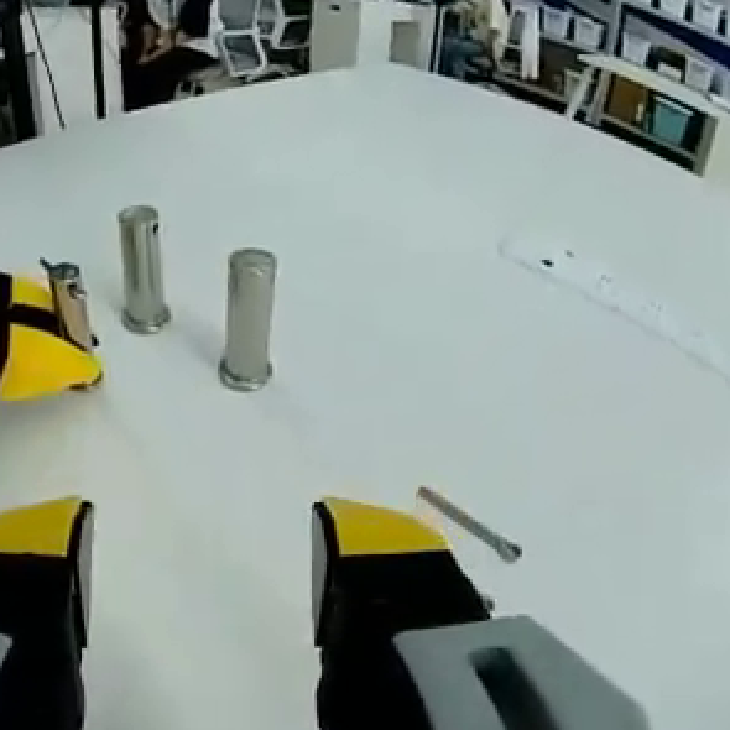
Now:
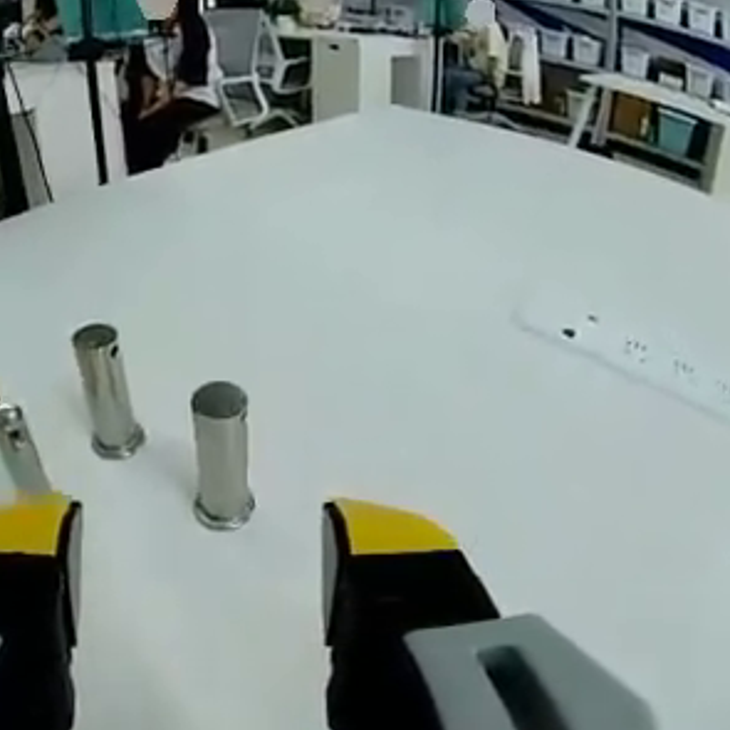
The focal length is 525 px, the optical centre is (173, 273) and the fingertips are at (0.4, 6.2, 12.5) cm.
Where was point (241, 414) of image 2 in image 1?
[270, 276]
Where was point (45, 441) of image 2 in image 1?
[91, 304]
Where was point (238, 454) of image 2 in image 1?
[264, 316]
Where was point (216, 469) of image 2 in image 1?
[243, 330]
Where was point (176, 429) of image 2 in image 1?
[200, 307]
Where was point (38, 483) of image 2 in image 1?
[83, 340]
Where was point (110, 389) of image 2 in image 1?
[146, 266]
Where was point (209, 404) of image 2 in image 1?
[243, 264]
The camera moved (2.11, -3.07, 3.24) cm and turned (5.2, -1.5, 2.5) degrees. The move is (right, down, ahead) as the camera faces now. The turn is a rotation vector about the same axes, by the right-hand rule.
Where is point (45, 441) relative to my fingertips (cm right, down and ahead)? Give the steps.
Same point in image 1: (91, 304)
Lens distortion: too large to triangulate
Depth by eye ≈ 25.0 cm
Right of the camera ≈ -6.4 cm
Down from the camera ≈ 8.5 cm
From the fingertips = (right, down, depth) - fingertips = (-6.4, 8.5, 25.0) - (0.4, 6.2, 12.5) = (-6.8, 2.3, 12.5) cm
Is that point where the fingertips would close? no
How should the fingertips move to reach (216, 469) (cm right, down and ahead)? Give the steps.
Same point in image 1: (243, 330)
Lens distortion: too large to triangulate
Depth by eye ≈ 18.4 cm
Right of the camera ≈ 1.6 cm
Down from the camera ≈ 7.2 cm
From the fingertips = (right, down, depth) - fingertips = (1.6, 7.2, 18.4) - (0.4, 6.2, 12.5) = (1.2, 1.0, 5.9) cm
Is that point where the fingertips would close? no
